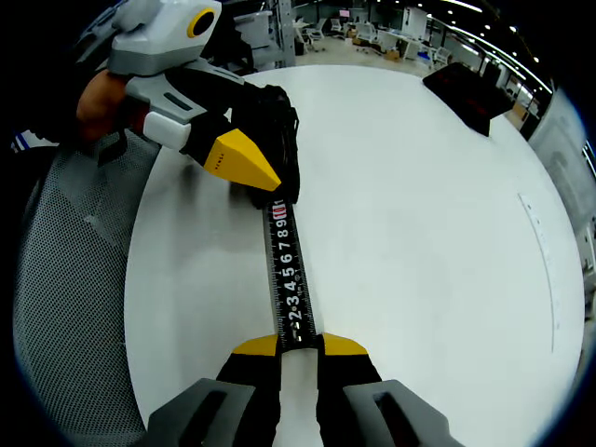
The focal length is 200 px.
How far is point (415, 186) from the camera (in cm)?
16.9
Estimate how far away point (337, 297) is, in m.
0.13
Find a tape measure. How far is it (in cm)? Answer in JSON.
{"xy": [291, 297], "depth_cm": 11.8}
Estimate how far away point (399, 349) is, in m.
0.11
